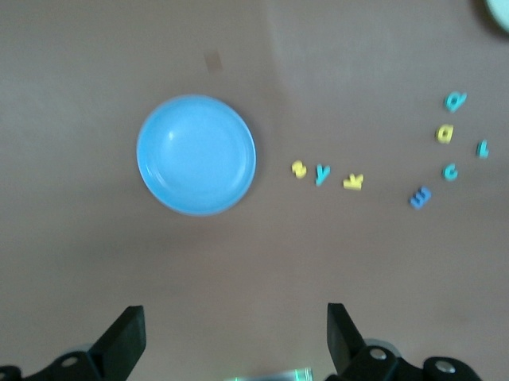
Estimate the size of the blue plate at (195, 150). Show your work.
Physical size ~ 20.4 cm
Edges: (196, 95), (196, 215)
Size in the image = 215 - 95 = 120 px
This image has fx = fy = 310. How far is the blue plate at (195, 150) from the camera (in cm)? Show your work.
Distance = focal length * physical size / size in the image = 310 * 20.4 / 120 = 52.7 cm
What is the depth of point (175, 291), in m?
0.608
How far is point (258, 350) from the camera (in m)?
0.649
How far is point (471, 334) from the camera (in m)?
0.655
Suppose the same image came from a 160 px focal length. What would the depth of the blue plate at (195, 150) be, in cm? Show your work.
Distance = focal length * physical size / size in the image = 160 * 20.4 / 120 = 27.2 cm
